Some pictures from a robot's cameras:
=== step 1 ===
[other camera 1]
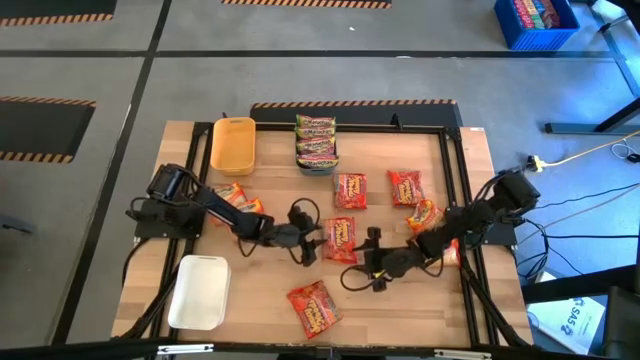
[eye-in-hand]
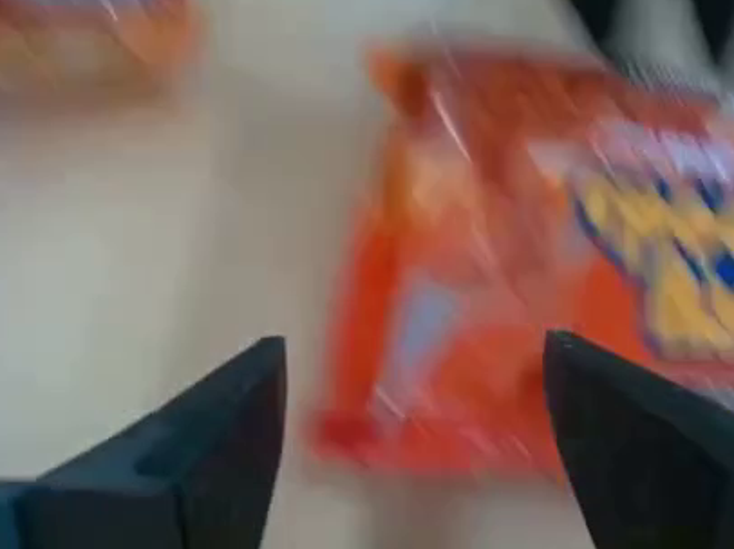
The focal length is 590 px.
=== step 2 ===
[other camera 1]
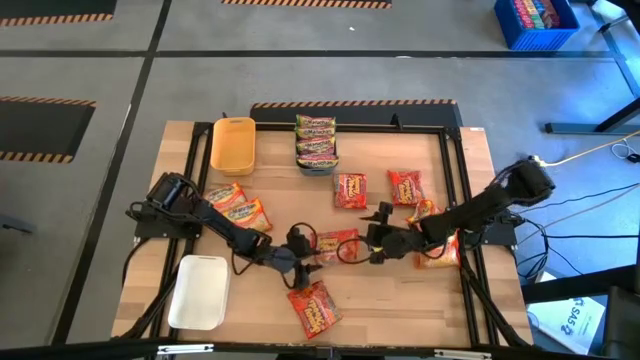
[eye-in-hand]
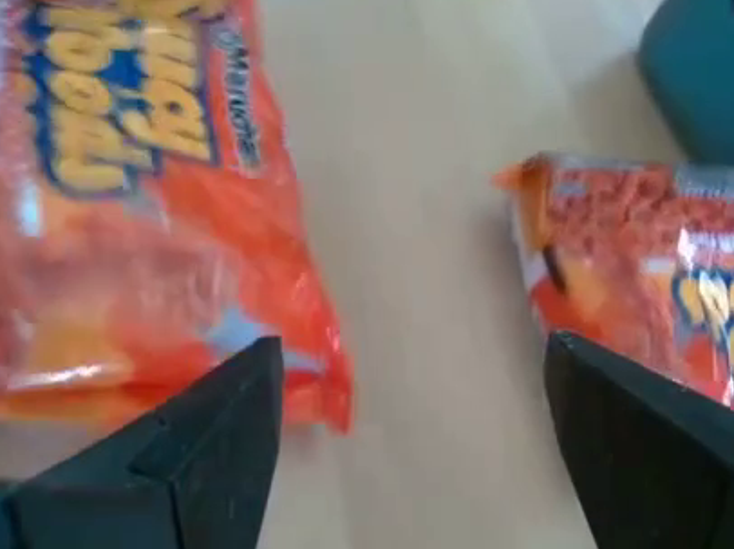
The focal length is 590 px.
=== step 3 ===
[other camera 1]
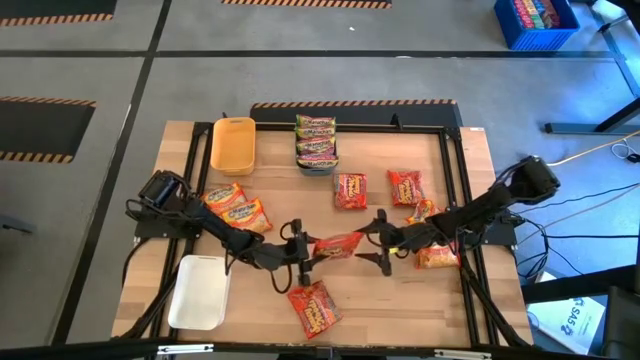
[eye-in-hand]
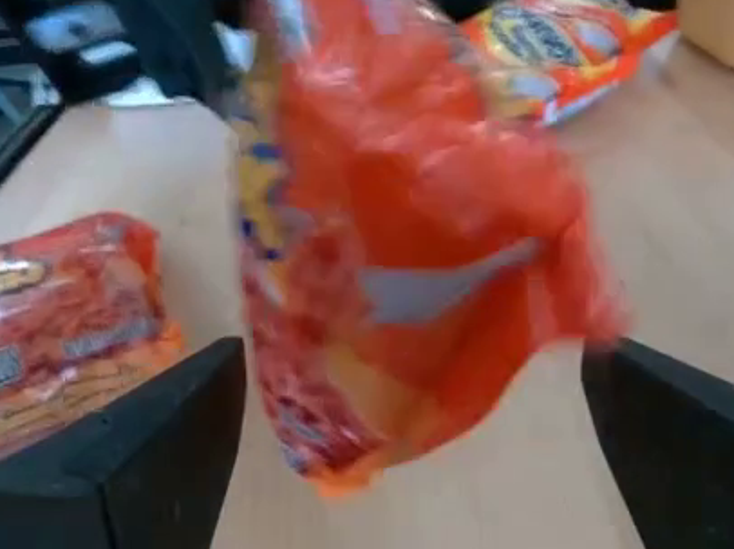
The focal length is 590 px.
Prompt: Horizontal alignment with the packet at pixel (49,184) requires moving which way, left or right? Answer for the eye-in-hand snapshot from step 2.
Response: left

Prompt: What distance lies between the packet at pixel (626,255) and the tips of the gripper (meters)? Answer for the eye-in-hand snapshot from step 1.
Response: 0.056

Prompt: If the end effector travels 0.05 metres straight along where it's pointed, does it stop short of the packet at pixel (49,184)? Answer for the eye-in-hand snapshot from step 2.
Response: no

